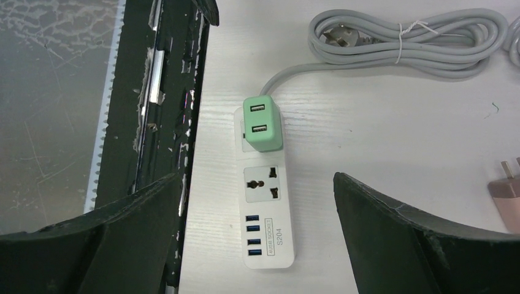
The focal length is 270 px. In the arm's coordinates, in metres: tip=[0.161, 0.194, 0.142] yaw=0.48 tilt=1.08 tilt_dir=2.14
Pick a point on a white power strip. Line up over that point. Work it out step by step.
White power strip: pixel (267, 236)
Where the gripper would land: (276, 185)
Gap right in the image ≈ -0.009 m
Gap up in the image ≈ -0.046 m
Image right, in the arm's axes = (cos(yaw), sin(yaw)) = (cos(0.48), sin(0.48)) = (0.887, 0.462)
Image up, in the arm's axes = (-sin(yaw), cos(yaw)) = (-0.462, 0.887)
Move = gap right × image right + gap up × image up = -0.009 × (0.887, 0.462) + (-0.046) × (-0.462, 0.887) = (0.013, -0.045) m
Target = tip + move = (0.161, 0.194) + (0.013, -0.045) = (0.174, 0.149) m
Distance to move = √(0.013² + (-0.045)²) = 0.047 m
Already lined up (within 0.02 m)? 0.047 ≥ 0.02, so no
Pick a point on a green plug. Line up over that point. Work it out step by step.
Green plug: pixel (260, 124)
Where the gripper would land: (276, 185)
Gap right in the image ≈ -0.007 m
Gap up in the image ≈ 0.048 m
Image right, in the arm's axes = (cos(yaw), sin(yaw)) = (cos(0.48), sin(0.48)) = (0.887, 0.462)
Image up, in the arm's axes = (-sin(yaw), cos(yaw)) = (-0.462, 0.887)
Move = gap right × image right + gap up × image up = -0.007 × (0.887, 0.462) + 0.048 × (-0.462, 0.887) = (-0.028, 0.039) m
Target = tip + move = (0.161, 0.194) + (-0.028, 0.039) = (0.133, 0.233) m
Distance to move = √((-0.028)² + 0.039²) = 0.048 m
Already lined up (within 0.02 m)? 0.048 ≥ 0.02, so no
